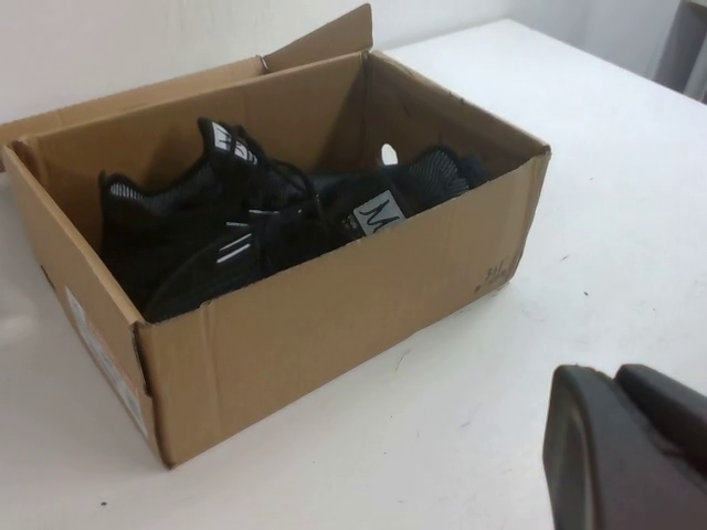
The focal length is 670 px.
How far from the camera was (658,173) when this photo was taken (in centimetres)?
70.8

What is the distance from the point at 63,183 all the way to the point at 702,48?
1205 mm

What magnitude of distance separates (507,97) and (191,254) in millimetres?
511

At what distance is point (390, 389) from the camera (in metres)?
0.470

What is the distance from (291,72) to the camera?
1.833ft

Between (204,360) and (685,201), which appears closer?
(204,360)

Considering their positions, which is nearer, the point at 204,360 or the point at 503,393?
the point at 204,360

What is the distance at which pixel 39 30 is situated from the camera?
25.67 inches

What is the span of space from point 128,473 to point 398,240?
0.217 meters

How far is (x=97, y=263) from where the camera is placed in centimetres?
36.7

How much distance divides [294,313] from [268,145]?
0.241m

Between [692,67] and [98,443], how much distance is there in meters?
1.312

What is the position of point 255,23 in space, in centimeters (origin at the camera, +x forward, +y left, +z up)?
(78.8, 10.9, 30.0)

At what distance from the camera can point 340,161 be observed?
649mm

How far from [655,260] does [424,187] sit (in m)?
0.252

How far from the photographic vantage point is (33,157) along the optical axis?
1.524 feet

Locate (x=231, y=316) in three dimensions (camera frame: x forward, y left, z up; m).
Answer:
(0.358, 0.063, -0.019)

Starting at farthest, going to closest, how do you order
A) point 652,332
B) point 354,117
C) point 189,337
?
point 354,117, point 652,332, point 189,337

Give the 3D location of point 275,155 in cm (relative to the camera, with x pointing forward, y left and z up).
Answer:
(59.7, 6.6, 11.1)

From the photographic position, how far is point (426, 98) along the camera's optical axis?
553mm

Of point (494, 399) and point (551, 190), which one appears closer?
point (494, 399)

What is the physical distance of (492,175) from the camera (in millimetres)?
521

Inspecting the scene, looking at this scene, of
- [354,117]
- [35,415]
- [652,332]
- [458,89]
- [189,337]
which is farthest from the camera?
[458,89]
